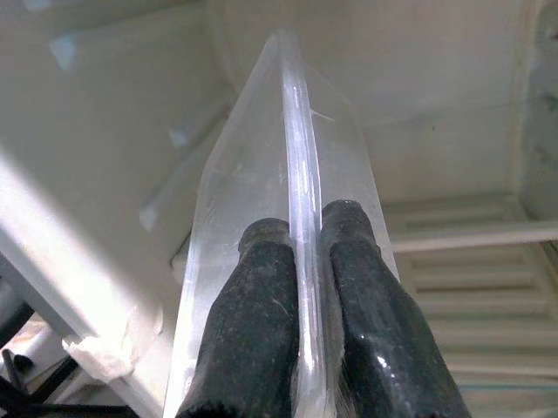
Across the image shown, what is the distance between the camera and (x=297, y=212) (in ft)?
0.288

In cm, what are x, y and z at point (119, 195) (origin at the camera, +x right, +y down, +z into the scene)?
(-11.3, -0.7, 24.9)

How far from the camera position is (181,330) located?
0.169 m

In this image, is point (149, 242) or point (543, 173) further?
point (543, 173)

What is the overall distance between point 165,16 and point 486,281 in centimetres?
42.2

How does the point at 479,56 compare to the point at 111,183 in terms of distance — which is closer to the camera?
the point at 111,183

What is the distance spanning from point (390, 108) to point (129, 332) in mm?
365

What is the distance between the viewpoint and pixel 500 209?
446 mm

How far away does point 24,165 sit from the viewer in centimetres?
18.7

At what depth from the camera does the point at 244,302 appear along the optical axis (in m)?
0.061

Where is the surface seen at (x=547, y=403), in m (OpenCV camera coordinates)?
(0.244, 0.178, 0.312)

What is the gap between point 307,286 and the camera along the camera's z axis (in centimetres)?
7.2

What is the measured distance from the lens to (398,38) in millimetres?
381

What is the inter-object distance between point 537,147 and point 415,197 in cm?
15.0

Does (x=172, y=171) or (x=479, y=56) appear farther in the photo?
(x=479, y=56)

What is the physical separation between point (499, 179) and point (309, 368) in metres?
0.483

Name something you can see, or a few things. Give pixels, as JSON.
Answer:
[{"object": "thin clear wall", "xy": [297, 200]}]

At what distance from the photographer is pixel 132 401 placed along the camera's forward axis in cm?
26.3
